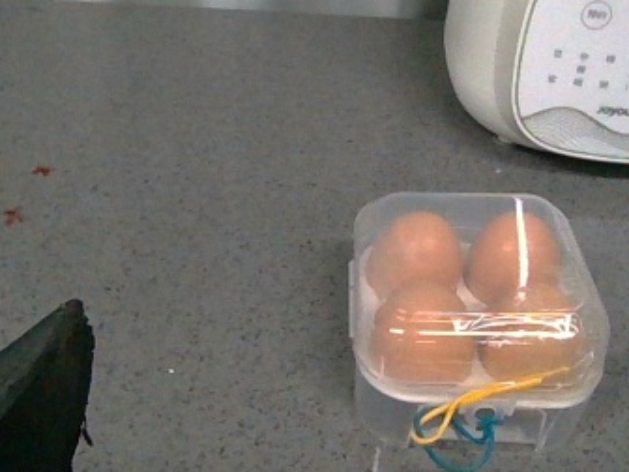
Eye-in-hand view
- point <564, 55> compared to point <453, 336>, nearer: Point <453, 336>
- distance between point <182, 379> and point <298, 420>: 5 cm
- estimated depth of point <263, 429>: 31 cm
